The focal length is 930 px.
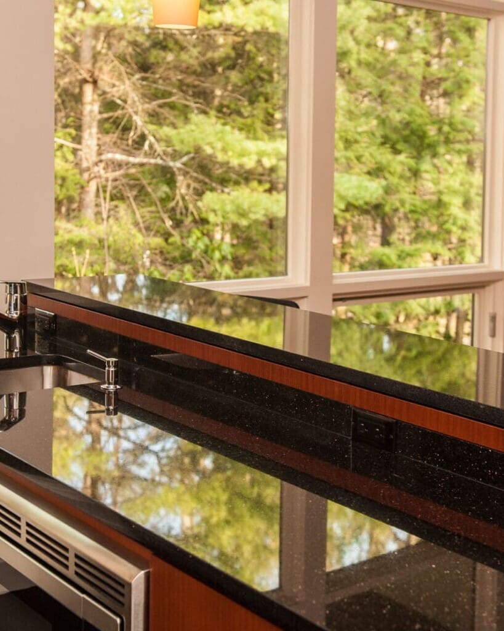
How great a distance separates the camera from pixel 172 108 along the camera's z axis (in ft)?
14.4

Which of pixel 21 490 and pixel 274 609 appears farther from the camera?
pixel 21 490

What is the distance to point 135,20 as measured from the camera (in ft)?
13.8

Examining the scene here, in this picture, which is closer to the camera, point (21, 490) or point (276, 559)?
point (276, 559)

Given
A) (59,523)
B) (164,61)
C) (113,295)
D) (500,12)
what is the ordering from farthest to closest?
(500,12)
(164,61)
(113,295)
(59,523)

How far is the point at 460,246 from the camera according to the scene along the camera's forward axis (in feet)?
18.6

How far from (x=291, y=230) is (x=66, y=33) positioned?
1.48 meters

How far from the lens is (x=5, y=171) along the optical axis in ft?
12.0

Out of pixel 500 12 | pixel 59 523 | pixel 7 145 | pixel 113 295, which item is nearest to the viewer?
pixel 59 523

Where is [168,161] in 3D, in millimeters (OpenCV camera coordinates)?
(-393, -726, 4410)

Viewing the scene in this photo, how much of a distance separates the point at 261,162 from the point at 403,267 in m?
1.16

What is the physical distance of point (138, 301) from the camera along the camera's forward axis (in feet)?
8.80

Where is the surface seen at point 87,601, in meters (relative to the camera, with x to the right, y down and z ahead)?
(-0.26, 0.45, 1.48)

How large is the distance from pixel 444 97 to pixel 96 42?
7.39ft

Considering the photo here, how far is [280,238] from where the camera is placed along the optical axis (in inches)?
190

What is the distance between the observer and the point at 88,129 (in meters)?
4.18

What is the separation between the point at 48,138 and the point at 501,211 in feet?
10.2

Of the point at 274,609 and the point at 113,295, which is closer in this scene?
the point at 274,609

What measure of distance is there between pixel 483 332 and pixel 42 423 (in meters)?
4.40

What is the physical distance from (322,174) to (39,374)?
2.51 meters

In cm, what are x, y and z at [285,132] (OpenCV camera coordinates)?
(17, -93, 476)

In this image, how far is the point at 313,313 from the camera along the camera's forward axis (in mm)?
2488

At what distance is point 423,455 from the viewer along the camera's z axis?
66.1 inches
